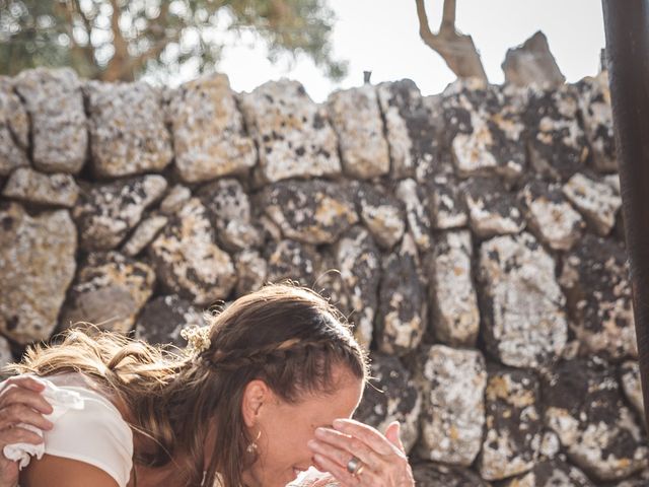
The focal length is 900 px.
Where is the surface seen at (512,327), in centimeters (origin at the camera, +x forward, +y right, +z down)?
(330, 69, 31)

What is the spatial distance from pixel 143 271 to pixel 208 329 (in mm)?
870

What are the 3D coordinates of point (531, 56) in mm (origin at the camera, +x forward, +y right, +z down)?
(4215, 972, -877)

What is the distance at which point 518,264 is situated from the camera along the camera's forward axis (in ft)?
10.9

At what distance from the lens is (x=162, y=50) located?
5.53 metres

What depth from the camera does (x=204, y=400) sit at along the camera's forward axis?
2168 mm

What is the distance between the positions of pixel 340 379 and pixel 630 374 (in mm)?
1671

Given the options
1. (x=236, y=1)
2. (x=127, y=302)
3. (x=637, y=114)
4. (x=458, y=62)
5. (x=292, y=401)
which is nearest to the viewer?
(x=637, y=114)

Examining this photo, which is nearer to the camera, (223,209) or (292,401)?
(292,401)

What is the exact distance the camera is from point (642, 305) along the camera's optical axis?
1.54 m

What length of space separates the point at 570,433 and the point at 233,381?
5.46 ft

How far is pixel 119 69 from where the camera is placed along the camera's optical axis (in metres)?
4.82

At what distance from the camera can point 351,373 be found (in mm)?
2152

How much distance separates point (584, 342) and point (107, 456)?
2.07 meters

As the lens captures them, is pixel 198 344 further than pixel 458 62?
No

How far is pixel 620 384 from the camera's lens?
11.1 ft

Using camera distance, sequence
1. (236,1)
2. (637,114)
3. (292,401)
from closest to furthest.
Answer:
(637,114)
(292,401)
(236,1)

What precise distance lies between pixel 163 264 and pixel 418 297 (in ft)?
3.01

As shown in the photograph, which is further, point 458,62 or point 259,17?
point 259,17

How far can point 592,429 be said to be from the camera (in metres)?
3.32

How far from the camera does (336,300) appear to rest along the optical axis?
10.4 feet

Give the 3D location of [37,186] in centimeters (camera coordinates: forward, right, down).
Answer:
(294, -94, -19)

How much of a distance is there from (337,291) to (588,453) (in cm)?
111
